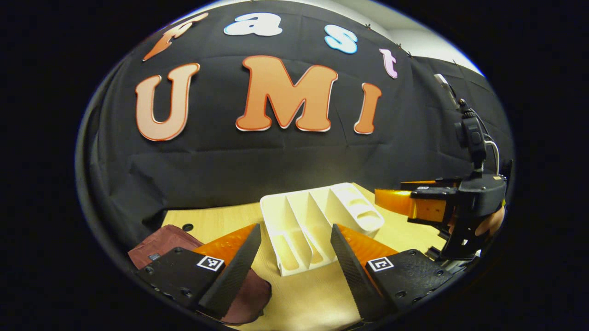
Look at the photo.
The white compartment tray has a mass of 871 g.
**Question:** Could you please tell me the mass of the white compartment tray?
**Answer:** 871 g

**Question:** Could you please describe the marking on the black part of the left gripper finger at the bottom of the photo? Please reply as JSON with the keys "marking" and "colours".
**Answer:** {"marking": "square fiducial-style tag", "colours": ["black", "white"]}

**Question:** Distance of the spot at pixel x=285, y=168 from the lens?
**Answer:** 60.5 cm

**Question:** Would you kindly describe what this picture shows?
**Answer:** A fisheye view shows gripper fingers over a light wooden table with a white compartment tray and a dark reddish cloth-like item, another orange and black gripper at the right, and a black backdrop with large decorative letters behind.

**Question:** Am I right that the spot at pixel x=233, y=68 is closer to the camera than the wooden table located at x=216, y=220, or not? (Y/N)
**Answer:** Y

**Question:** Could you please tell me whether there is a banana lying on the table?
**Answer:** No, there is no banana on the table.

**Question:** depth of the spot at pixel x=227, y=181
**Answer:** 54.2 cm

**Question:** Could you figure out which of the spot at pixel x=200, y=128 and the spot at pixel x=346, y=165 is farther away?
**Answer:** The spot at pixel x=346, y=165

